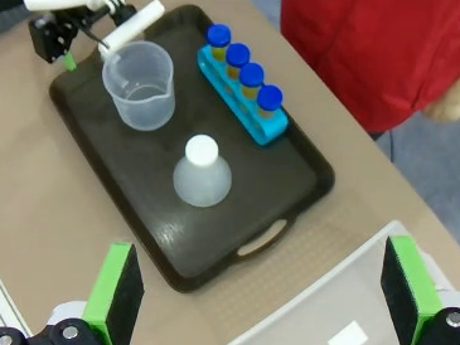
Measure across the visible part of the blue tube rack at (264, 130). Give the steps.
Real size ≈ 17.8 cm
Opposite edges: (198, 54), (279, 135)
Apparent size = √((279 - 198)² + (135 - 54)²) = 115 px
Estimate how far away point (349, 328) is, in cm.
59.9
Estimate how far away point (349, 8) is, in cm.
68.5
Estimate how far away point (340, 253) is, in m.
0.641
